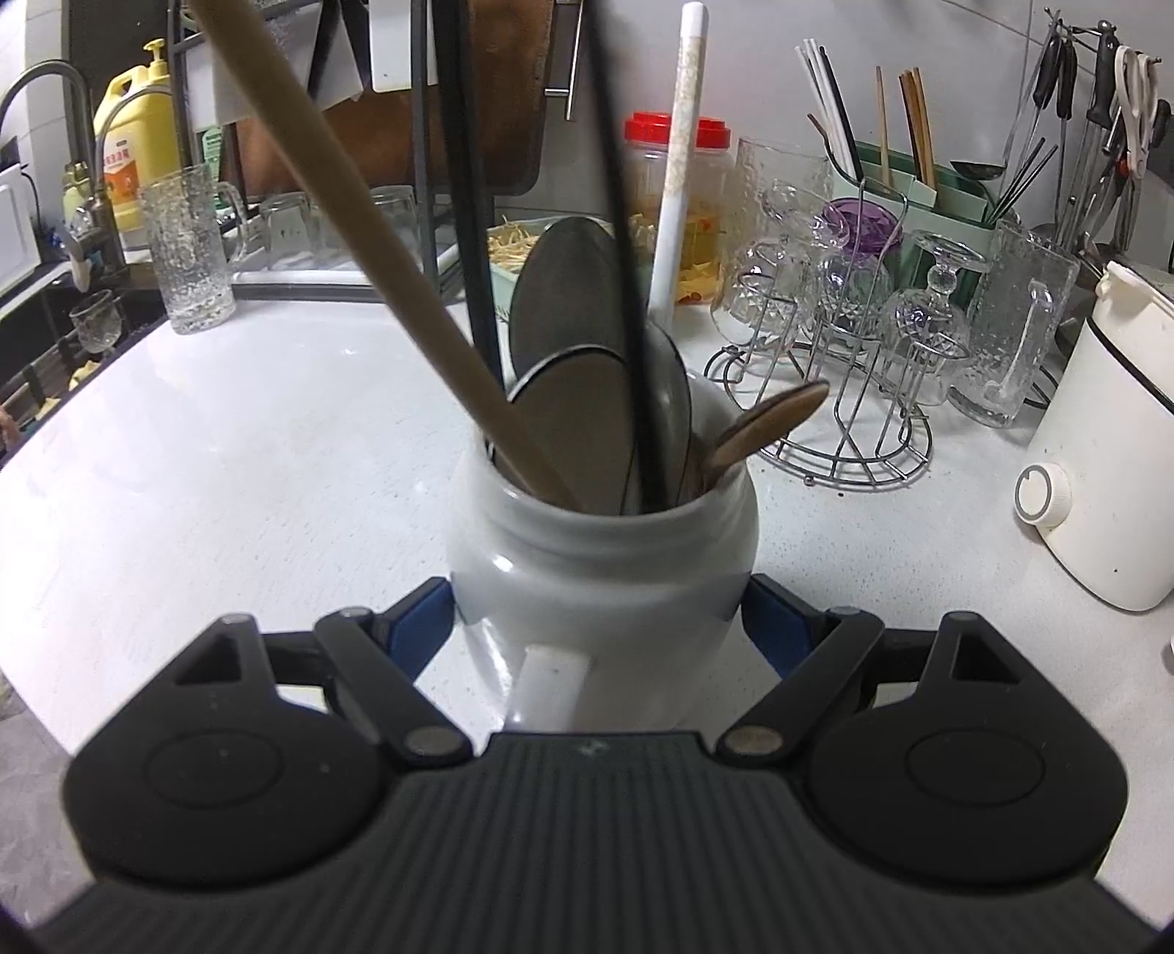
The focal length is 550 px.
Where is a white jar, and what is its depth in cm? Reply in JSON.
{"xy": [596, 624], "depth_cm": 10.2}
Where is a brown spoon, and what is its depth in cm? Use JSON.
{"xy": [772, 419], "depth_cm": 9.3}
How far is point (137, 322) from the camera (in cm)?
54.1
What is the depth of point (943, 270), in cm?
28.8
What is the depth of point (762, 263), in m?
0.332
